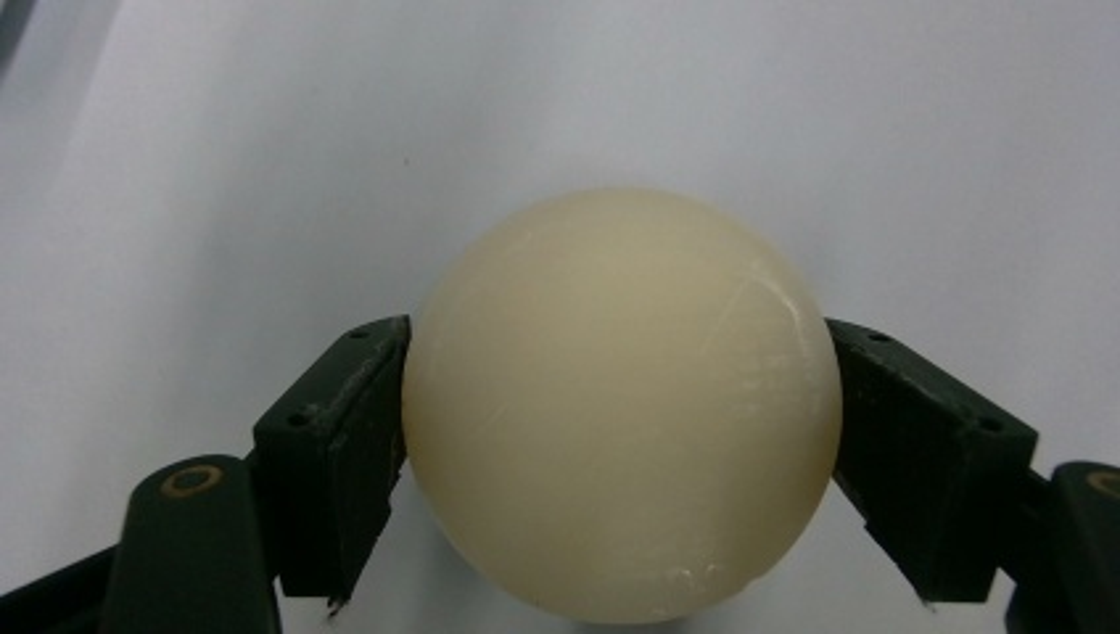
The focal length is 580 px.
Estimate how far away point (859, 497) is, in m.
0.08
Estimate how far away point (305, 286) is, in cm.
11.9
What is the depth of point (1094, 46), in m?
0.12
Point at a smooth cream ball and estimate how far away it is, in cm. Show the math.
Pixel: (624, 376)
Edge pixels: (405, 406), (838, 406)
Apparent size = 838 - 405 = 433 px
True size: about 6.0 cm
Distance = focal length * true size / apparent size = 580 * 6.0 / 433 = 8.0 cm
